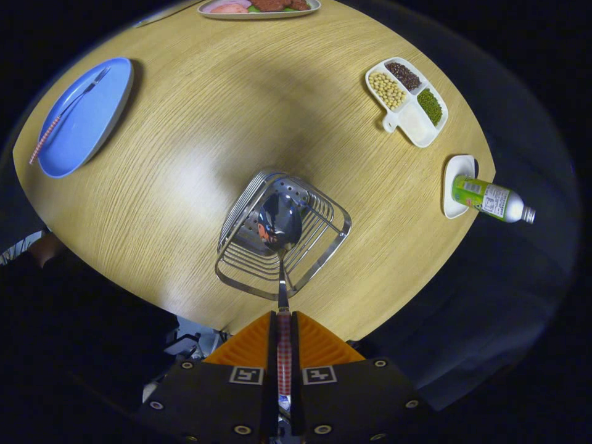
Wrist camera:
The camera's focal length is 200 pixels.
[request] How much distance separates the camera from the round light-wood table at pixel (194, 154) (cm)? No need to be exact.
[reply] Close to 19 cm.
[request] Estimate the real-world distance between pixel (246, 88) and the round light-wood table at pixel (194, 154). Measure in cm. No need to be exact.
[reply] Close to 11 cm.
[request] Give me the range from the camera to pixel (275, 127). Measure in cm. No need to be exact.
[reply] 20 cm.
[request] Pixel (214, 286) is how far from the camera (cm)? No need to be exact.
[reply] It's about 25 cm away.
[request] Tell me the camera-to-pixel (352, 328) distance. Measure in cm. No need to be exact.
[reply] 37 cm, roughly.
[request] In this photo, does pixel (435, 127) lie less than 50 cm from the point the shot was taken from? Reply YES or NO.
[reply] YES
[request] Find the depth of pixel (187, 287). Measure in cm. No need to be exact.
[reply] Approximately 24 cm.
